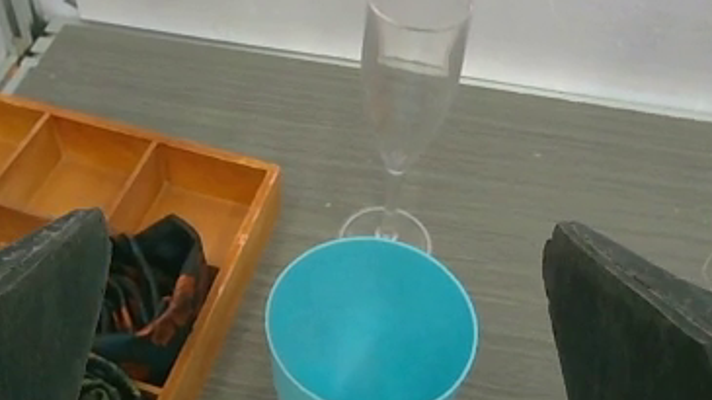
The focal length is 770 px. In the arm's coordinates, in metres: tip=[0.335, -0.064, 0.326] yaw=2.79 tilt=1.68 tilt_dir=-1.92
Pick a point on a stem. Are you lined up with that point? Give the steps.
Stem: pixel (395, 198)
Spot straight below the gripper: below the picture
Error right in the picture ≈ 0.065 m
Error up in the picture ≈ 0.281 m
Picture right, in the arm's axes = (cos(yaw), sin(yaw)) = (cos(2.79), sin(2.79)) = (-0.939, 0.344)
Picture up, in the arm's axes = (-sin(yaw), cos(yaw)) = (-0.344, -0.939)
Move = error right × picture right + error up × picture up = 0.065 × (-0.939, 0.344) + 0.281 × (-0.344, -0.939) = (-0.158, -0.241) m
New position = tip + move = (0.335, -0.064) + (-0.158, -0.241) = (0.177, -0.305) m
Length of the move = √((-0.158)² + (-0.241)²) = 0.288 m
Lined up (within 0.02 m)? 0.288 ≥ 0.02, so no
